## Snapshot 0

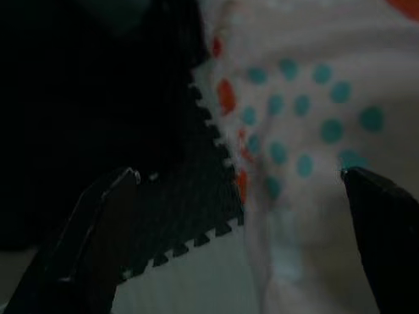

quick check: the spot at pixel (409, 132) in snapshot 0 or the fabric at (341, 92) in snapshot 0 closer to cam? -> The spot at pixel (409, 132) in snapshot 0.
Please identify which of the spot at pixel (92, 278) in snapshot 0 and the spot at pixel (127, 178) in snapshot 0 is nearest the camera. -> The spot at pixel (92, 278) in snapshot 0.
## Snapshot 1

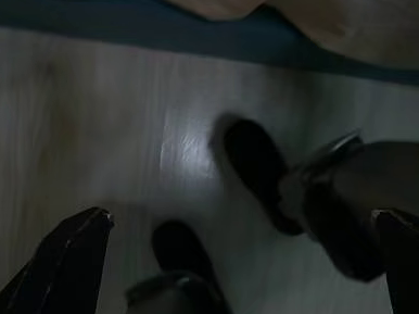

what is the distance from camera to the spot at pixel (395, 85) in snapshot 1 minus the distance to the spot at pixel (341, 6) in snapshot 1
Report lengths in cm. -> 31.8 cm.
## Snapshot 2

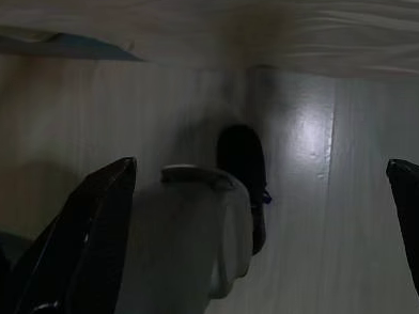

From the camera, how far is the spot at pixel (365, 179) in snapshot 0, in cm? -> 9.7 cm.
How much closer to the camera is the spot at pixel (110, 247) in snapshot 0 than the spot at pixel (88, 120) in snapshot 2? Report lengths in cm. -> 59.7 cm.
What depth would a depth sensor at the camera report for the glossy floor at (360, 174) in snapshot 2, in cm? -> 63.1 cm.
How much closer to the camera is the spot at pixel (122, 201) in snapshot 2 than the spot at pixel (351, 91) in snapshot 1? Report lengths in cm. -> 52.1 cm.
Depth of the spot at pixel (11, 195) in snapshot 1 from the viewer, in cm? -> 60.1 cm.
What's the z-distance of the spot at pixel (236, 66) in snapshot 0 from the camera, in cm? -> 22.9 cm.
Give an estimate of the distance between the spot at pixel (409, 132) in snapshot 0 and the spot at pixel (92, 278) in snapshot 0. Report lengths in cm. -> 13.2 cm.
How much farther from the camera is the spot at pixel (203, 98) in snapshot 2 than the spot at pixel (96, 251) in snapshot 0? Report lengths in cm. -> 56.6 cm.
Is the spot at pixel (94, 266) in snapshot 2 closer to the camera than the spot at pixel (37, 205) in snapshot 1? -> Yes.
